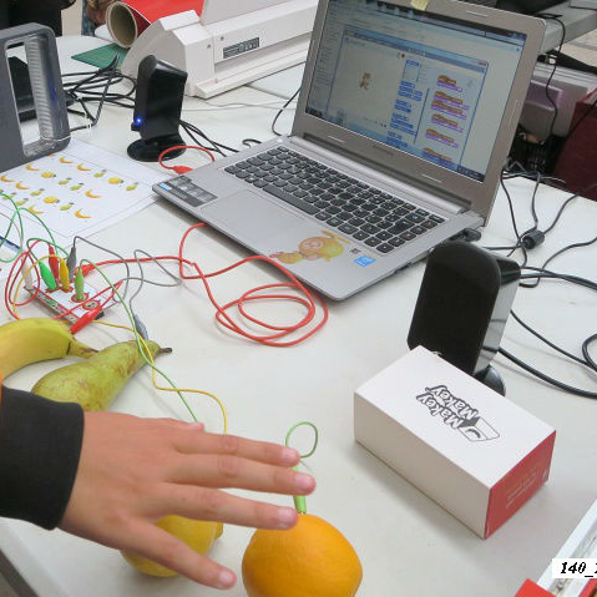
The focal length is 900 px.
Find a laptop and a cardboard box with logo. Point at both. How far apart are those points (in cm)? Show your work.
Laptop: at (378, 137), depth ≈ 94.9 cm
Cardboard box with logo: at (454, 438), depth ≈ 62.4 cm
Offset in the image plane ≈ 24.0 cm
Depth offset = 94.9 - 62.4 = 32.5 cm
Distance = √(offset in the image plane² + depth offset²) = √(24.0² + 32.5²) = 40.4 cm
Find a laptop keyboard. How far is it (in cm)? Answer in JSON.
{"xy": [335, 200], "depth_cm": 92.3}
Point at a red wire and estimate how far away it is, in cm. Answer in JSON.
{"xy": [223, 310], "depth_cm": 81.1}
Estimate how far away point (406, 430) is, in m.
0.633
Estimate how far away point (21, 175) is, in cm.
105.0
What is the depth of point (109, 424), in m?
0.610
